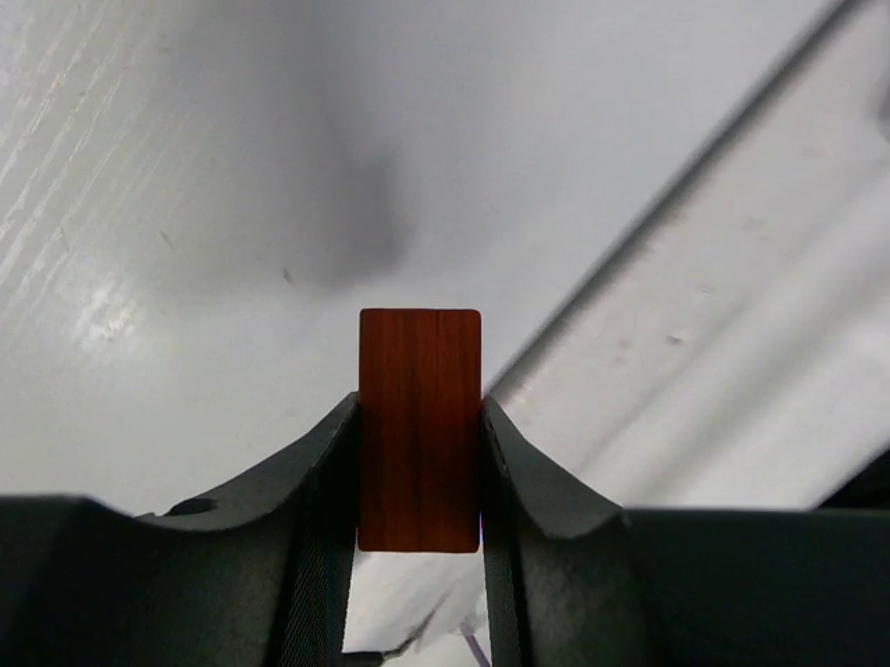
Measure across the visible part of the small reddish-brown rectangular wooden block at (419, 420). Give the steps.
True span ≈ 5.5 cm
Edges: (419, 310), (419, 550)
Span in pixels = 550 - 310 = 240 px
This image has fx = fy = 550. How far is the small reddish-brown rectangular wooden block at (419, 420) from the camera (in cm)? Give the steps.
Distance = focal length * true span / span in pixels = 550 * 5.5 / 240 = 12.6 cm
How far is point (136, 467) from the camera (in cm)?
19.8
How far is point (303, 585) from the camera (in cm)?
7.5
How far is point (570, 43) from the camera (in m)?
0.181
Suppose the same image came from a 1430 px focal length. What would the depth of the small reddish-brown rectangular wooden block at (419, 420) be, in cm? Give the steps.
Distance = focal length * true span / span in pixels = 1430 * 5.5 / 240 = 32.8 cm
